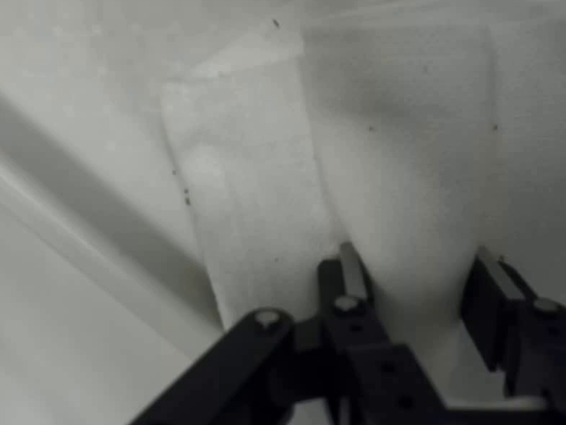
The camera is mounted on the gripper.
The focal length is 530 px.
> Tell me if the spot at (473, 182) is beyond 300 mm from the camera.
No.
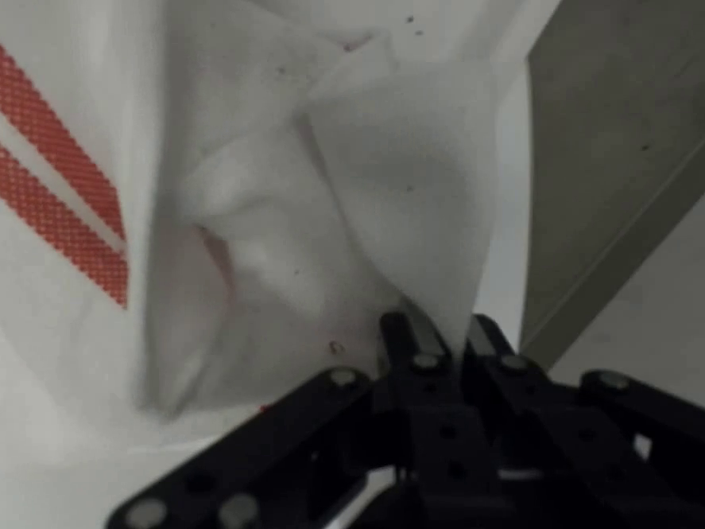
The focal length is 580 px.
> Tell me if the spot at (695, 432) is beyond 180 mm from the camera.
No.
